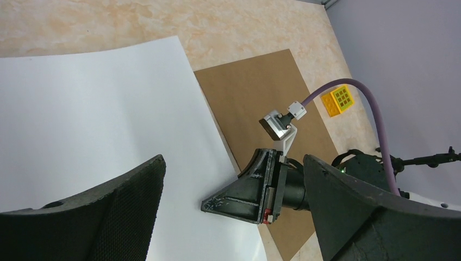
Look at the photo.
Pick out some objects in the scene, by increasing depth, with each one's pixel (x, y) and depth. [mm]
white board: [70, 125]; 312 mm
brown cardboard sheet: [240, 93]; 489 mm
yellow plastic block: [337, 101]; 632 mm

